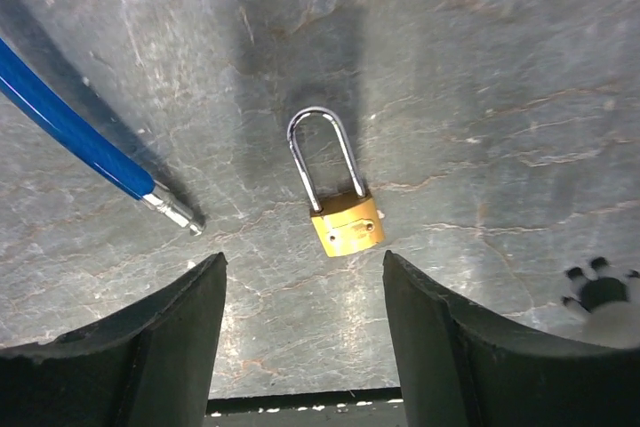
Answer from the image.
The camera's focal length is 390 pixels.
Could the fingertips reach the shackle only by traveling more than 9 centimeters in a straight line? no
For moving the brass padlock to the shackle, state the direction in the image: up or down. up
